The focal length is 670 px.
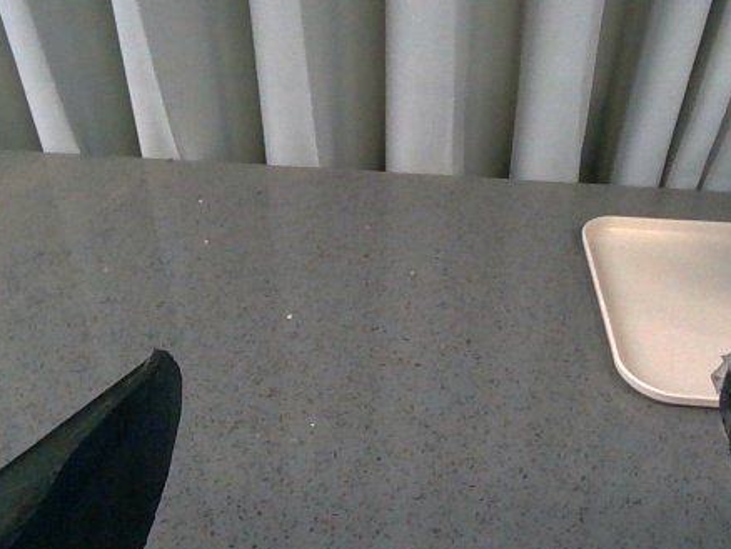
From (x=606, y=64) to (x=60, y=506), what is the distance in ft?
2.154

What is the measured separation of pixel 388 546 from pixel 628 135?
48.5 cm

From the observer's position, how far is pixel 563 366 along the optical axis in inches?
17.60

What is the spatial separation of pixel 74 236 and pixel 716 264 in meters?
0.555

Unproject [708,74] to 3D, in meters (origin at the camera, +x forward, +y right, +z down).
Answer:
(0.583, 0.311, -0.181)

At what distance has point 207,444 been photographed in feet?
1.296

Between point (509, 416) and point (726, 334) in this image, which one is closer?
point (509, 416)

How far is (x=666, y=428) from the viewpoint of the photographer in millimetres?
402

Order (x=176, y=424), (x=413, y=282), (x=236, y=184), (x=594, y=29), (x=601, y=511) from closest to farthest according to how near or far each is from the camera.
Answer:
(x=176, y=424) → (x=601, y=511) → (x=413, y=282) → (x=594, y=29) → (x=236, y=184)

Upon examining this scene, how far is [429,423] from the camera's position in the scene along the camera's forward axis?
40.7cm

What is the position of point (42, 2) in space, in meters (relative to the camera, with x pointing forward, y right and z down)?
(0.625, -0.308, -0.259)

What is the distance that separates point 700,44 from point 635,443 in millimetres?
388

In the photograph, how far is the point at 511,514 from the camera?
0.355 metres

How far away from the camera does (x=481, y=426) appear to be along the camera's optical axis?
15.92 inches

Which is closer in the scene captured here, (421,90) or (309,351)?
(309,351)

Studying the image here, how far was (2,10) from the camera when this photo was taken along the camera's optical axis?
62.8 cm

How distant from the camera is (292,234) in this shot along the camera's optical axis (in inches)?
23.46

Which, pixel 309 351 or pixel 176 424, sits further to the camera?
pixel 309 351

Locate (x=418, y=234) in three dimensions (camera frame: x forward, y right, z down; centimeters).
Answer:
(59.5, 4.7, -3.6)

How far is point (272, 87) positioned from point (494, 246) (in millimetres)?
270

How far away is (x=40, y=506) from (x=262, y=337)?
1.338 feet

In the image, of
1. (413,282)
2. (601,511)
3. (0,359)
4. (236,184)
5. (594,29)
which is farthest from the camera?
(236,184)

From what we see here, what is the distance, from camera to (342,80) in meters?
0.664
